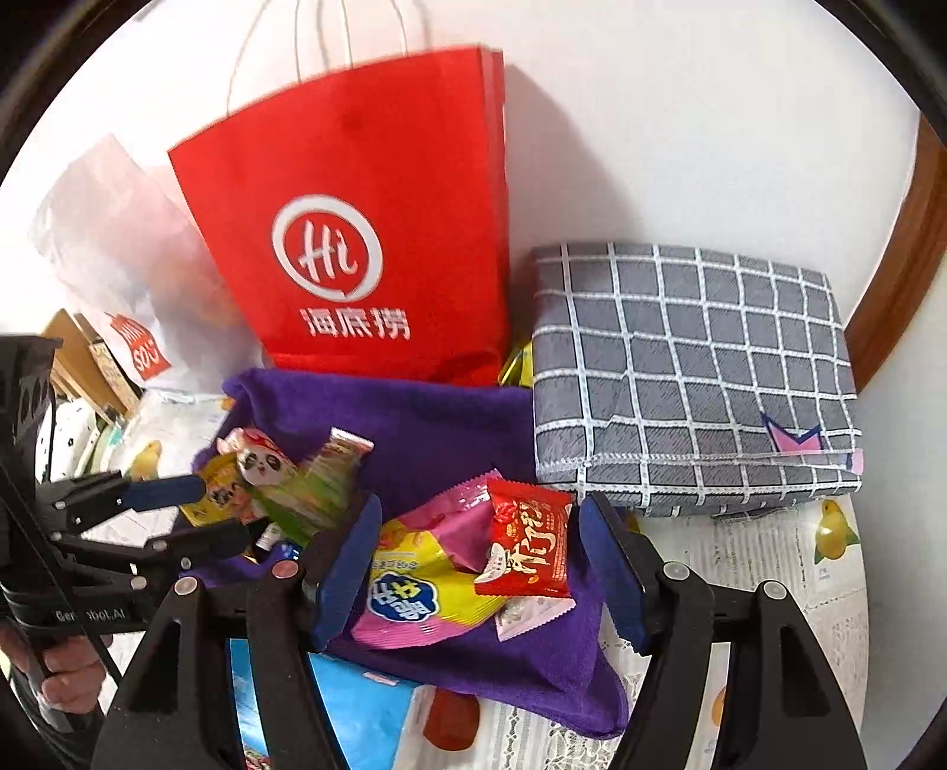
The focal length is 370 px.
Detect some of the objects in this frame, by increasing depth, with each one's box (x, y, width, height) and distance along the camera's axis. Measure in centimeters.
yellow snack packet: [352, 521, 155, 128], 16.2 cm
pink yellow snack bag: [352, 471, 155, 178], 17.1 cm
red snack packet: [474, 479, 98, 119], 17.2 cm
red paper bag: [169, 47, 339, 338], 18.8 cm
green snack packet: [253, 428, 120, 119], 23.7 cm
gray checkered cloth: [533, 243, 328, 272], 24.8 cm
purple cloth: [199, 370, 430, 368], 29.0 cm
yellow snack packet: [498, 341, 35, 47], 29.4 cm

